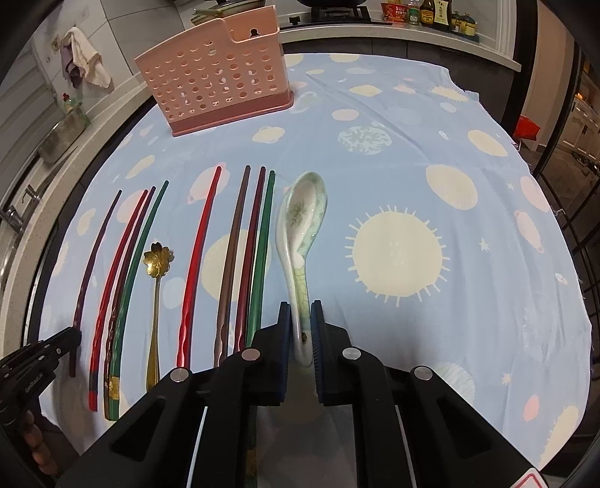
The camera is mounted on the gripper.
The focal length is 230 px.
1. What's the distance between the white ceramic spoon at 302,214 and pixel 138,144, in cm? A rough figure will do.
37 centimeters
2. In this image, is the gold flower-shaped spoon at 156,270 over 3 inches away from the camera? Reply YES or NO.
YES
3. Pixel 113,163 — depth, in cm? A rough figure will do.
29 centimeters
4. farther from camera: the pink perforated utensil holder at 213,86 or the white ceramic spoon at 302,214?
the pink perforated utensil holder
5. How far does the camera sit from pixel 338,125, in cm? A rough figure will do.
22 centimeters
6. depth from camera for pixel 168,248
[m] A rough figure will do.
0.16 meters
